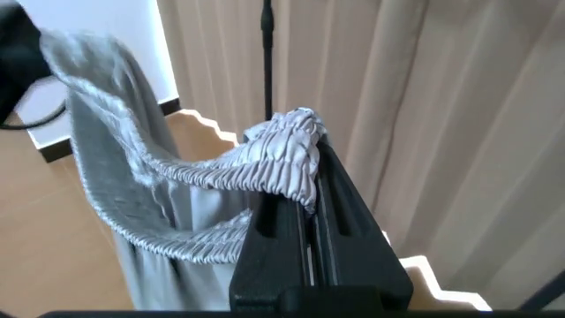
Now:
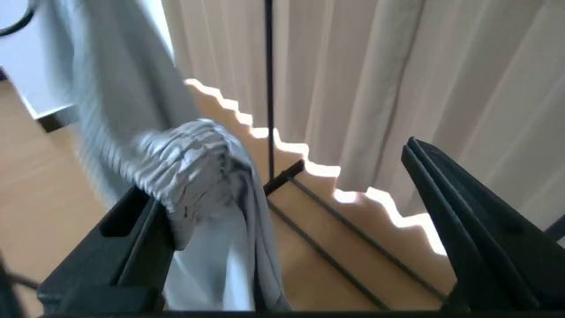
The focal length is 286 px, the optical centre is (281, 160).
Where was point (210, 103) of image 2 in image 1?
[209, 134]
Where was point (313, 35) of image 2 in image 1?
[310, 77]
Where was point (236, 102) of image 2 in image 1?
[234, 135]
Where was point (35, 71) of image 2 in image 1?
[41, 104]
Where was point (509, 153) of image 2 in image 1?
[504, 196]
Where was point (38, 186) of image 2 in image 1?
[36, 218]
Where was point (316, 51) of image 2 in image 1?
[313, 91]
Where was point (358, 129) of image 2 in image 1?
[355, 167]
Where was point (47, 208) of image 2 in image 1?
[43, 241]
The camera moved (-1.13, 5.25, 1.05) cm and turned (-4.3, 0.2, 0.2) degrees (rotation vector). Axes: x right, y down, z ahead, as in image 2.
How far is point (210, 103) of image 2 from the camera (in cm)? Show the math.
Same point in image 1: (209, 134)
Lens distortion: small
With the camera's turn undone = (209, 134) rotated by (4.3, -0.2, -0.2) degrees = (207, 112)
Disparity in y = 112 - 103 = 9 px, too small to triangulate
Estimated depth ≈ 159.8 cm
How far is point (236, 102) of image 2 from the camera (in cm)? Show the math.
Same point in image 1: (234, 135)
Lens distortion: small
With the camera's turn undone = (234, 135) rotated by (4.3, -0.2, -0.2) degrees = (232, 113)
Disparity in y = 113 - 102 = 11 px
Pixels from centre = 113 - 160 = -47 px
Depth = (focal length × move down - pixels from centre × move ahead) / disparity = (286 × 5.25 - (-47) × 1.05) / 11 = (1501.5 - (-49.35)) / 11 = 1550.85 / 11 = 141.0 cm
